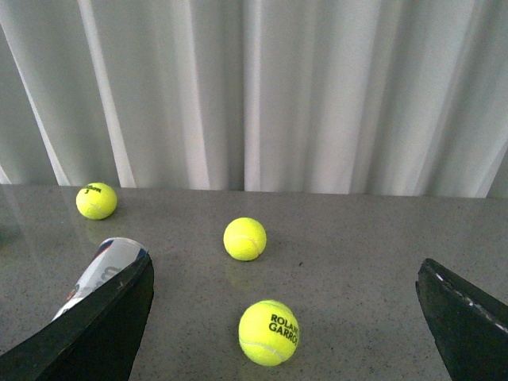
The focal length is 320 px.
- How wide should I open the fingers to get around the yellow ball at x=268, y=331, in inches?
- The real-world width of the yellow ball at x=268, y=331 is close to 2.6 in.
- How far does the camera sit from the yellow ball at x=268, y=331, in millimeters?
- The camera sees the yellow ball at x=268, y=331 at a depth of 325 mm.
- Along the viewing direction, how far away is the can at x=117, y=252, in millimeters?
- The can at x=117, y=252 is at a depth of 393 mm.
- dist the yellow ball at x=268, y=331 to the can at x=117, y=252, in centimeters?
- The segment joining the yellow ball at x=268, y=331 and the can at x=117, y=252 has a length of 21.0 cm.
